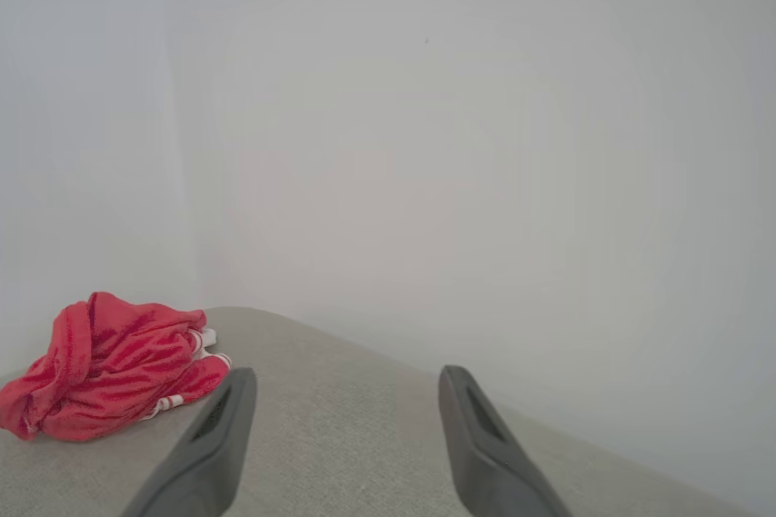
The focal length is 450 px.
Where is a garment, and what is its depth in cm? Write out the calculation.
Pixel: (106, 367)
Edge pixels: (71, 305), (118, 430)
Size in pixels = √((118 - 71)² + (430 - 305)²) = 134 px
True size ≈ 11.0 cm
Distance = focal length · true size / size in pixels = 450 · 11.0 / 134 = 36.9 cm
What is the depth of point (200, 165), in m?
0.900
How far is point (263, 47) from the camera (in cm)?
69.0
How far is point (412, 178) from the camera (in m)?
0.583
